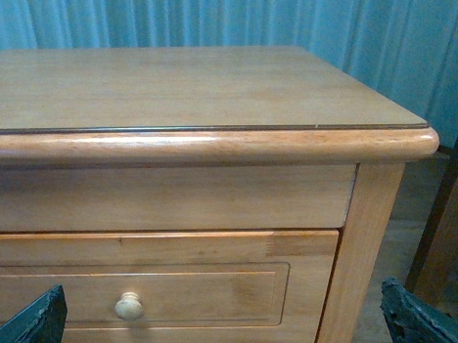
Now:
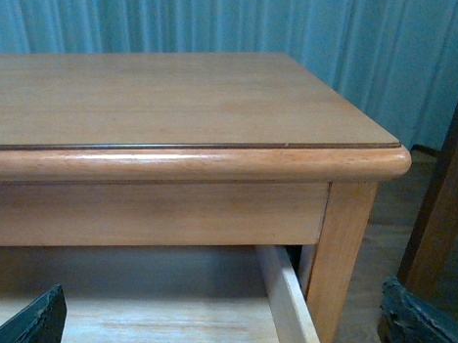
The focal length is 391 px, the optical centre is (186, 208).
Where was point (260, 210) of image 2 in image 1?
[289, 192]
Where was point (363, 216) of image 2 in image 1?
[390, 197]
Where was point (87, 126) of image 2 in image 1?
[116, 112]
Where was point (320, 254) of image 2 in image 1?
[346, 237]
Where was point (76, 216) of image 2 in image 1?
[107, 200]
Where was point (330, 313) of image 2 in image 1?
[354, 296]
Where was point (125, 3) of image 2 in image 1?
[133, 0]
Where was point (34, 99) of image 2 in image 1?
[58, 88]
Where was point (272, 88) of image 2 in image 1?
[291, 77]
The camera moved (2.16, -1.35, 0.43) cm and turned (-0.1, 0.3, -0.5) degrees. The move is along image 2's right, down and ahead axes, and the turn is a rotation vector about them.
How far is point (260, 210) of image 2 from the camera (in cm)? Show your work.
In image 1: (289, 192)
Lens distortion: small
Corrected for the turn = (289, 192) rotated by (0.1, -0.3, 0.5) degrees = (287, 192)
Shift in x = 287 - 260 = 27 px
Pixels from centre = 287 - 186 = 101 px
Depth = (focal length · move right - pixels from centre · move ahead) / shift = (391 · 2.16 - 101 · 0.43) / 27 = (844.56 - 43.43) / 27 = 801.13 / 27 = 29.7 cm
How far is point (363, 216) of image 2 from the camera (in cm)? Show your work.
In image 1: (390, 197)
Lens distortion: small
Corrected for the turn = (390, 197) rotated by (0.1, -0.3, 0.5) degrees = (388, 198)
Shift in x = 388 - 363 = 25 px
Pixels from centre = 388 - 186 = 202 px
Depth = (focal length · move right - pixels from centre · move ahead) / shift = (391 · 2.16 - 202 · 0.43) / 25 = (844.56 - 86.86) / 25 = 757.7 / 25 = 30.3 cm
